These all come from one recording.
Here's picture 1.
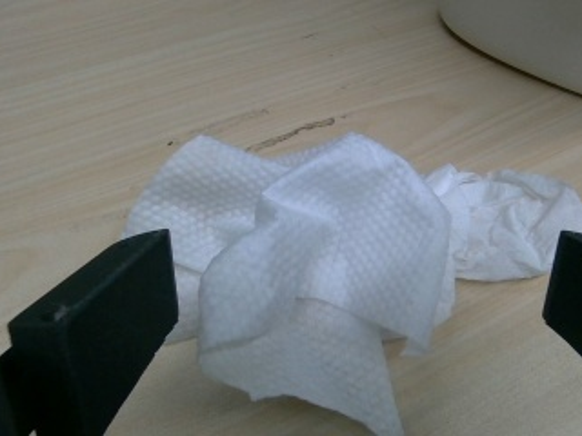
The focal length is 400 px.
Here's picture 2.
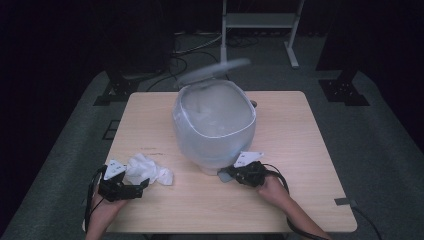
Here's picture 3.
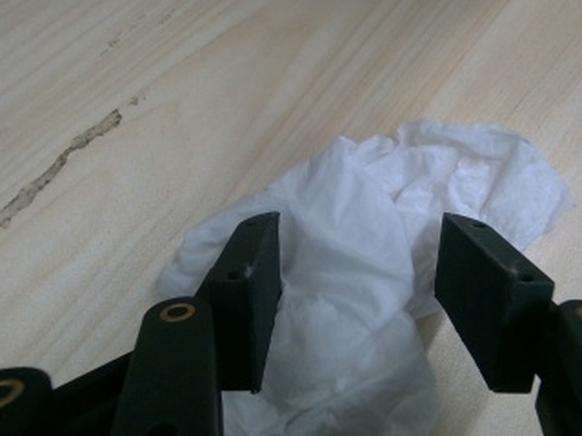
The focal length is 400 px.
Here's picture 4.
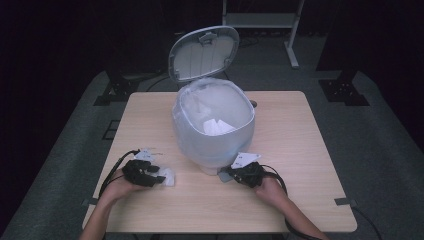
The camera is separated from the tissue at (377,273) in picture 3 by 85mm.
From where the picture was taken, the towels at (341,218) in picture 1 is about 142mm away.
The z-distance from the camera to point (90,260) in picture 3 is 115mm.
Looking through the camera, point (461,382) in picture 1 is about 137mm away.
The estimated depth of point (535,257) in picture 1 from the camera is 149mm.
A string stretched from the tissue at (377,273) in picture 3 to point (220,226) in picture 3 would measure 42mm.
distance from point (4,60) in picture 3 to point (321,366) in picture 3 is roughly 141mm
